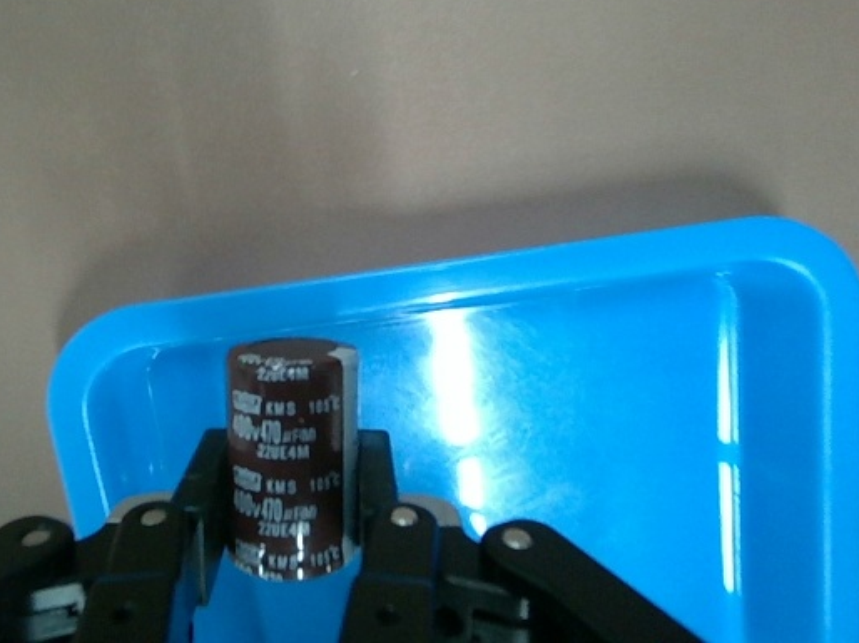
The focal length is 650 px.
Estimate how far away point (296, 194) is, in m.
0.223
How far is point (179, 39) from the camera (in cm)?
21.4
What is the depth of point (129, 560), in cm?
10.4
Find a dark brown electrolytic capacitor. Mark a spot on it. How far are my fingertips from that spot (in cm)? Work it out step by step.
Where the fingertips would meet: at (293, 493), depth ≈ 16.4 cm
Dark brown electrolytic capacitor: at (288, 426), depth ≈ 13.1 cm
Ahead = object depth − fingertip depth = 13.1 − 16.4 = -3.3 cm
Right of the fingertips ≈ 0.1 cm
Down from the fingertips ≈ -2.6 cm
Straight-line distance = √(ahead² + right² + down²) = √((-3.3)² + 0.1² + (-2.6)²) = 4.2 cm
